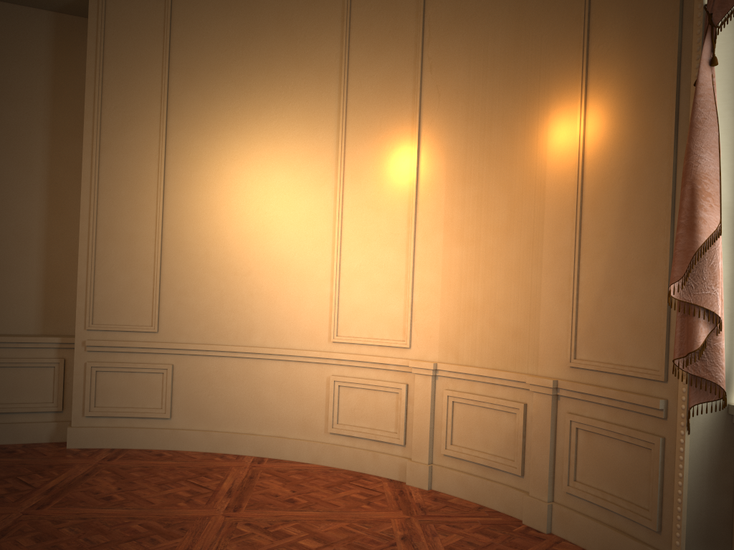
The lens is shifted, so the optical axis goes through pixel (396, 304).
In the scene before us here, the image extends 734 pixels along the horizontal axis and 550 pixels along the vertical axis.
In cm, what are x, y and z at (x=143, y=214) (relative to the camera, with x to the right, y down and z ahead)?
(-210, -75, 527)

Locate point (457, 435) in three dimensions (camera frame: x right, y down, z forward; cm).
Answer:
(42, 89, 433)

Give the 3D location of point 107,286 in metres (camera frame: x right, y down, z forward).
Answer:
(-2.39, -0.14, 5.24)

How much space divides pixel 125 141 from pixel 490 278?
3.28 metres

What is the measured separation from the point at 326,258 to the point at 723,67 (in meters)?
3.02

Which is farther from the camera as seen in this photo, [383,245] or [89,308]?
[89,308]

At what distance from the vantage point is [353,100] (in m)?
4.94

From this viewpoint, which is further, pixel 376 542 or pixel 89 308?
pixel 89 308

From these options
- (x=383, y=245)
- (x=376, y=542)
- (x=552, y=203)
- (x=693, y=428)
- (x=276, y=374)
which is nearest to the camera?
(x=693, y=428)

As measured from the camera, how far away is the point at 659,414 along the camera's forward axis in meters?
3.01

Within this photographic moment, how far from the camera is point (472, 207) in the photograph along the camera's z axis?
430 cm

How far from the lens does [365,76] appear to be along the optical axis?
489 centimetres

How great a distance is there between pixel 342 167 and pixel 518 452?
2.52 metres

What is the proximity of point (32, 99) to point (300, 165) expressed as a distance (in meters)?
2.51

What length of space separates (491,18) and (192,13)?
2604 millimetres

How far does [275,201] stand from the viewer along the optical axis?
517cm

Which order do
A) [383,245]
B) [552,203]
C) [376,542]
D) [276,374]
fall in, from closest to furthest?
[376,542]
[552,203]
[383,245]
[276,374]

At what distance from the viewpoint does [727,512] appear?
2.93m

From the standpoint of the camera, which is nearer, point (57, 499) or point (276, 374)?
point (57, 499)

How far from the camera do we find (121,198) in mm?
5256

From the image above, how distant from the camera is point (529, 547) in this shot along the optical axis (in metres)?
3.43

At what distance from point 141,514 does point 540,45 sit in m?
3.69

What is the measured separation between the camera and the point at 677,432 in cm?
293
